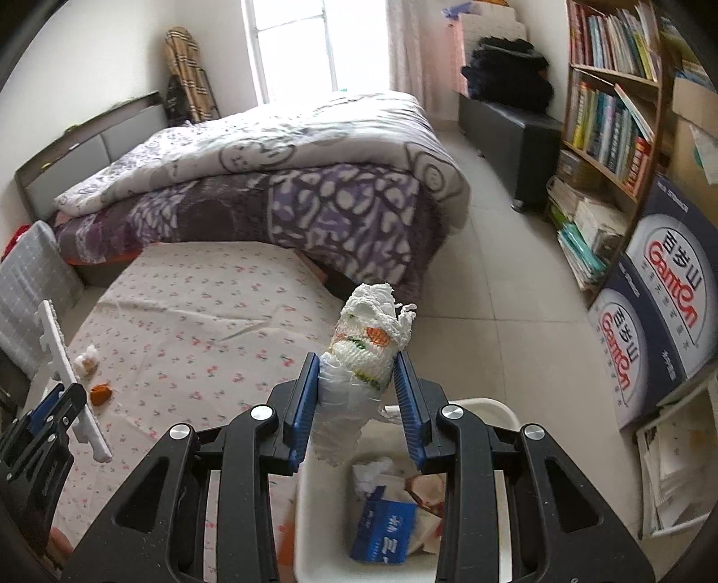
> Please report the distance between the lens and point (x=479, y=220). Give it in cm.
96
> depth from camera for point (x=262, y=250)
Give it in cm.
48
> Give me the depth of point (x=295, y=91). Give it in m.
2.01
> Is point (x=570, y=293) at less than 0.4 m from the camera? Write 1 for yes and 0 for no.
0
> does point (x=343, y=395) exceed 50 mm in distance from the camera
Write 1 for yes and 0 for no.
1
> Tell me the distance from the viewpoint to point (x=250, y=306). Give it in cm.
38
